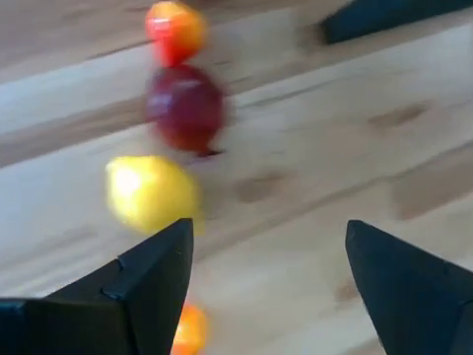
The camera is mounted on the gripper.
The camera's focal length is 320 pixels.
Prompt: Between the dark red apple and the orange-red fruit at (175, 28), which sits farther from the robot's fingertips?
Response: The orange-red fruit.

Prompt: In image coordinates, must the yellow lemon move up or down to reach the orange-red fruit at (175, 28)?
Response: Up.

Prompt: Does the yellow lemon appear to the left of the jaws?
Response: Yes.

